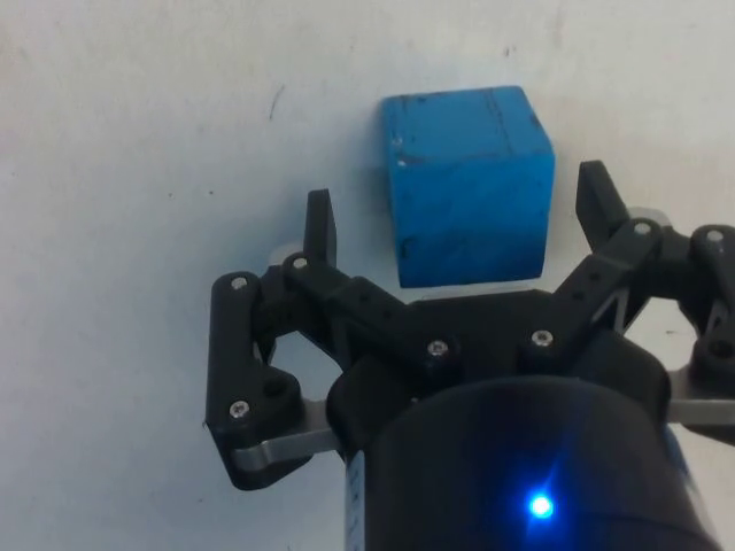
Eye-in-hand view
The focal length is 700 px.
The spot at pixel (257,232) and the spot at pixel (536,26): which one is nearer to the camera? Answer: The spot at pixel (536,26)
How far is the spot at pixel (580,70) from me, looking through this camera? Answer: 243 millimetres
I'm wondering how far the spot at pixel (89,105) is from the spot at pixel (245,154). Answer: 55 millimetres
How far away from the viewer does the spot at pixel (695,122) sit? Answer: 258 millimetres
